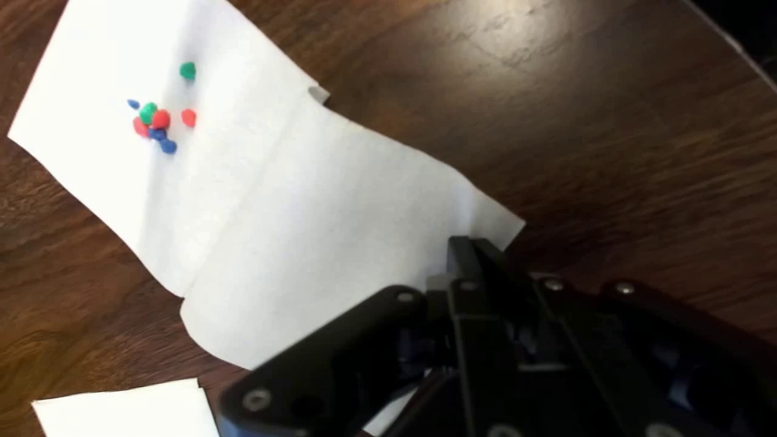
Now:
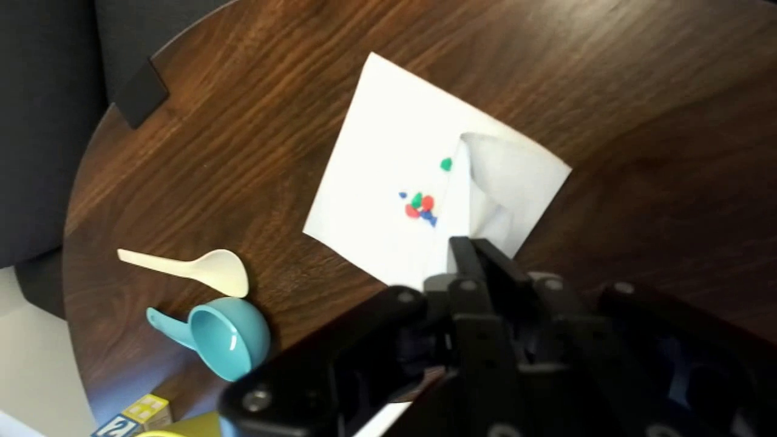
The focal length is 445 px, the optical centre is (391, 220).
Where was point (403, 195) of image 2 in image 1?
[133, 104]
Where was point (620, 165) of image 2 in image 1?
[370, 79]
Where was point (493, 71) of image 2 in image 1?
out of view
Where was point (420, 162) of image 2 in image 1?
[151, 57]
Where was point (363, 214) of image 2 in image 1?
[84, 126]
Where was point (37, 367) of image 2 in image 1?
out of view
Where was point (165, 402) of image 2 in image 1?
out of view
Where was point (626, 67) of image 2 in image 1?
out of view
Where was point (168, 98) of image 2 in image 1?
out of view
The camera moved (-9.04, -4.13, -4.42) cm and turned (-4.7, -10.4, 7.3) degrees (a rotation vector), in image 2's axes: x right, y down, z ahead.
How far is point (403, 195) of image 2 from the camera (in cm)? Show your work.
In image 1: (133, 104)
Lens distortion: small
Without the rotation = (133, 104) rotated by (4.7, 10.4, -7.3) degrees = (214, 103)
Disparity in x = 214 - 403 = -189 px
Pixels from centre = 214 - 391 = -177 px
Depth = (focal length * move right - pixels from centre * move ahead) / disparity = (445 * (-9.04) - (-177) * (-4.42)) / (-189) = (-4022.8 - 782.34) / (-189) = -4805.14 / (-189) = 25.4 cm
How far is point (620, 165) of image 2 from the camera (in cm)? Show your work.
In image 1: (370, 79)
Lens distortion: small
Without the rotation = (370, 79) rotated by (4.7, 10.4, -7.3) degrees = (431, 36)
Disparity in x = 431 - 620 = -189 px
Pixels from centre = 431 - 391 = 40 px
Depth = (focal length * move right - pixels from centre * move ahead) / disparity = (445 * (-9.04) - 40 * (-4.42)) / (-189) = (-4022.8 - (-176.8)) / (-189) = -3846 / (-189) = 20.3 cm
